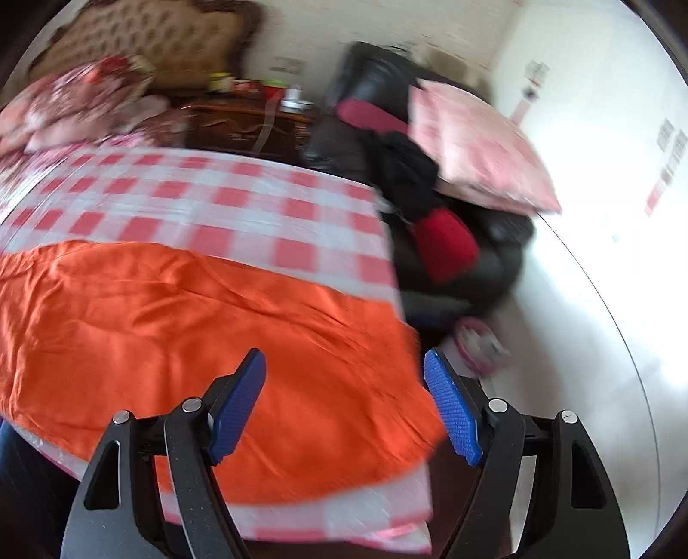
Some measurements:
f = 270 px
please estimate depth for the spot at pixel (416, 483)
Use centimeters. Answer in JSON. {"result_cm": 18.7}
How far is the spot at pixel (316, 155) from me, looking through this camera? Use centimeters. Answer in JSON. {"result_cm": 65.2}
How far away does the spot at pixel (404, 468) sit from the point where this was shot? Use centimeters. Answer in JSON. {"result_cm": 18.7}
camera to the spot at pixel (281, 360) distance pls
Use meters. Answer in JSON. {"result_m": 0.224}
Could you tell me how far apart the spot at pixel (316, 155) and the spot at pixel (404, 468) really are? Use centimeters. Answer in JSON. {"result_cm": 70.3}
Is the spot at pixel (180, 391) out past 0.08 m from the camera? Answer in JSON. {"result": true}
